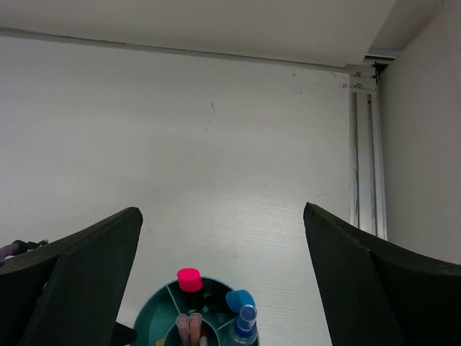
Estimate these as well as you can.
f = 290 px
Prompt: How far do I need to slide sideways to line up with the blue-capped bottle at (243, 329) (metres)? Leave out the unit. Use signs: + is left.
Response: -0.017

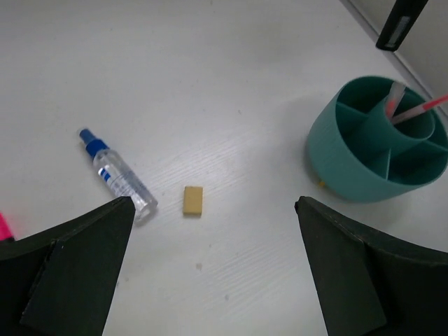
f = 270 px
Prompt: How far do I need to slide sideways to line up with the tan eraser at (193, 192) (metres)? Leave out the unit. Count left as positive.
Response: 0.033

